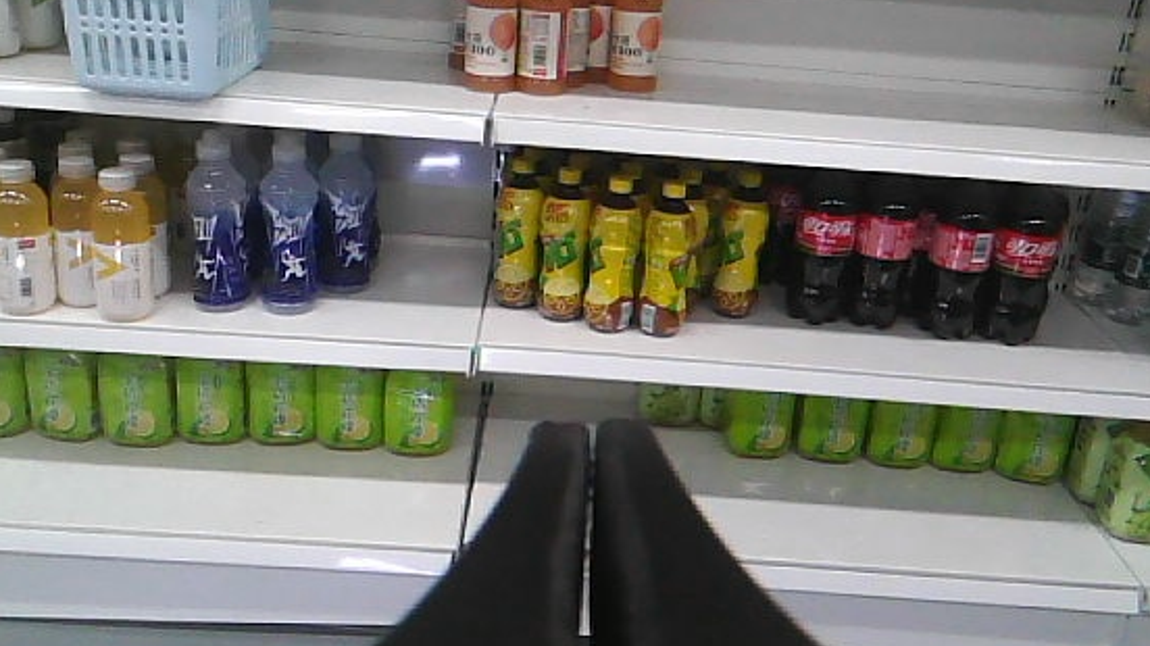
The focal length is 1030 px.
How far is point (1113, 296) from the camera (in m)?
1.545
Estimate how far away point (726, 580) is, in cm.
8.3
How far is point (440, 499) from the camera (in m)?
1.421
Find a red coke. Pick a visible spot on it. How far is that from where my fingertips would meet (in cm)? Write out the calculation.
Where the fingertips would meet: at (591, 496), depth ≈ 12.0 cm
Red coke: at (830, 217), depth ≈ 137.5 cm
Ahead = object depth − fingertip depth = 137.5 − 12.0 = 125.5 cm
Right of the fingertips ≈ 32.0 cm
Down from the fingertips ≈ -6.0 cm
Distance = √(ahead² + right² + down²) = √(125.5² + 32.0² + (-6.0)²) = 129.7 cm
